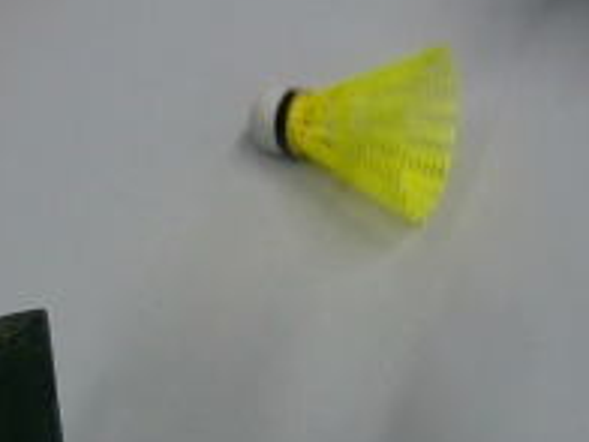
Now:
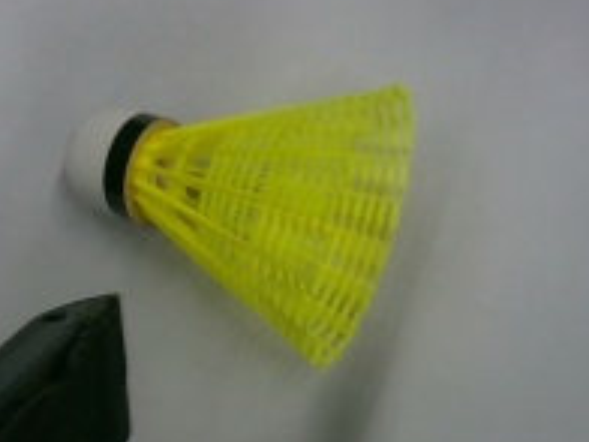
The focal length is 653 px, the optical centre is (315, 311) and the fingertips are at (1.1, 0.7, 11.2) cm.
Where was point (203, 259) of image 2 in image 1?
[339, 165]
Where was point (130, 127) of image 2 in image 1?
[287, 95]
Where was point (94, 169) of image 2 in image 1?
[266, 119]
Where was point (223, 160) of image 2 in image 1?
[344, 110]
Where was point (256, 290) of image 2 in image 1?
[372, 181]
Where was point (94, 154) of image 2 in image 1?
[267, 115]
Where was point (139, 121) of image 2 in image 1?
[291, 91]
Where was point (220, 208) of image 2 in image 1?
[344, 136]
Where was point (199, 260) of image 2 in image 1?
[336, 167]
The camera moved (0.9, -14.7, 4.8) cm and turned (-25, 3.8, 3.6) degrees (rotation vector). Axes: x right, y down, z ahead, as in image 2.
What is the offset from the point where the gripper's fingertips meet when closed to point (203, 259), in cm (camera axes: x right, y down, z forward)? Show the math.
In image 1: (339, 165)
Lens distortion: small
With the camera's turn undone = (339, 165) rotated by (25, -3.8, -3.6) degrees = (274, -192)
Parallax in y = -192 - 259 = -451 px
Pixels from centre = -192 - 311 = -503 px
Depth = (focal length × move down - pixels from centre × move ahead) / parallax = (653 × (-14.7) - (-503) × 4.8) / (-451) = (-9599.1 - (-2414.4)) / (-451) = -7184.7 / (-451) = 15.9 cm
Right of the camera = (x - centre x) × depth / focal length = (203 - 315) × 15.9 / 653 = -2.7 cm
Down from the camera = (y - centre y) × depth / focal length = (259 - 311) × 15.9 / 653 = -1.3 cm
Offset = (right, down, depth) - fingertips = (-2.7, -1.3, 15.9) - (1.1, 0.7, 11.2) = (-3.8, -2.0, 4.7) cm
Between the fingers? no
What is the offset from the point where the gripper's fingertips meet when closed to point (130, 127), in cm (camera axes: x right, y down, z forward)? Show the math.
In image 1: (287, 95)
Lens distortion: small
With the camera's turn undone = (287, 95) rotated by (25, -3.8, -3.6) degrees = (199, -303)
Parallax in y = -303 - 127 = -430 px
Pixels from centre = -303 - 311 = -614 px
Depth = (focal length × move down - pixels from centre × move ahead) / parallax = (653 × (-14.7) - (-614) × 4.8) / (-430) = (-9599.1 - (-2947.2)) / (-430) = -6651.9 / (-430) = 15.5 cm
Right of the camera = (x - centre x) × depth / focal length = (130 - 315) × 15.5 / 653 = -4.4 cm
Down from the camera = (y - centre y) × depth / focal length = (127 - 311) × 15.5 / 653 = -4.4 cm
Offset = (right, down, depth) - fingertips = (-4.4, -4.4, 15.5) - (1.1, 0.7, 11.2) = (-5.5, -5.1, 4.3) cm
Between the fingers? no
